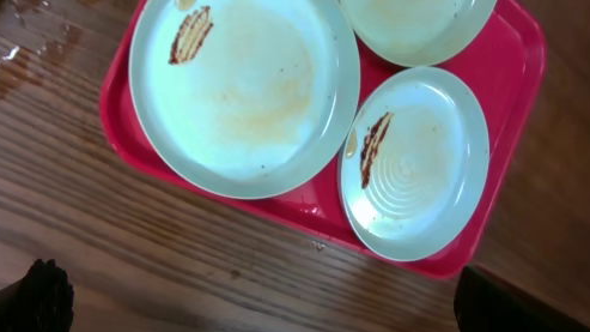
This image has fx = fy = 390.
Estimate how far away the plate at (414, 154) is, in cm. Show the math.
Actual size ≈ 18.2 cm
Opposite edges: (376, 252), (454, 75)
Size in pixels = √((454 - 376)² + (252 - 75)²) = 193 px
Distance = focal length × actual size / size in pixels = 390 × 18.2 / 193 = 36.8 cm
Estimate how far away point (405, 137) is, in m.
0.376
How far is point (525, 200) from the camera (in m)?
0.472
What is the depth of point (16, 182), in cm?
25.4
